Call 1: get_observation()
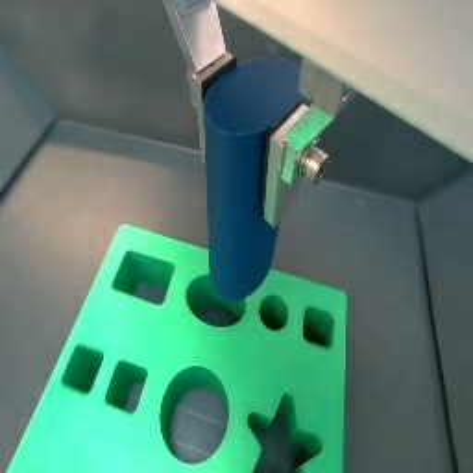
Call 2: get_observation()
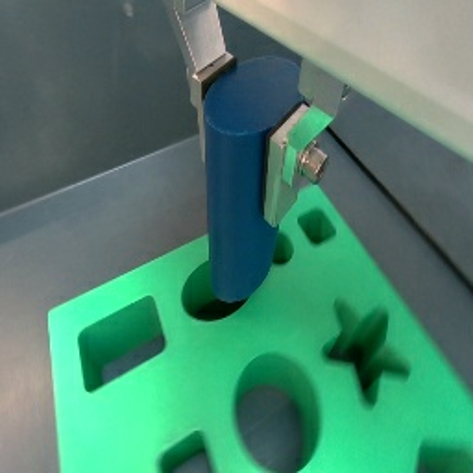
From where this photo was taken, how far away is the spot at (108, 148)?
It's about 32.6 centimeters away.
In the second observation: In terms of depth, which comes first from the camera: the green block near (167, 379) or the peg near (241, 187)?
That's the peg.
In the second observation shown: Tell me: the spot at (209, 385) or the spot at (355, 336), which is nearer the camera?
It's the spot at (209, 385).
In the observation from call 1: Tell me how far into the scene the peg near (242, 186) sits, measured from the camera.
Roughly 13.0 centimeters.
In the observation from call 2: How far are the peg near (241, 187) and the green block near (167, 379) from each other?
I'd say 10.6 centimeters.
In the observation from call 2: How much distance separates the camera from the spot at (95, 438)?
Somewhere near 16.1 centimeters.
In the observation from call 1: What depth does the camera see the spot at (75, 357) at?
Roughly 24.0 centimeters.
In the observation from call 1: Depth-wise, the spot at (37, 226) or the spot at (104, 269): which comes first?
The spot at (104, 269).
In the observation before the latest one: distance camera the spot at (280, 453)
I'd say 24.6 centimeters.
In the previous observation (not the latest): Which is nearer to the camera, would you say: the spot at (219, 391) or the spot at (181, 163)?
The spot at (219, 391), I think.
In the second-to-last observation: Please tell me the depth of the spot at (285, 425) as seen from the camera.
Depth: 25.3 centimeters.
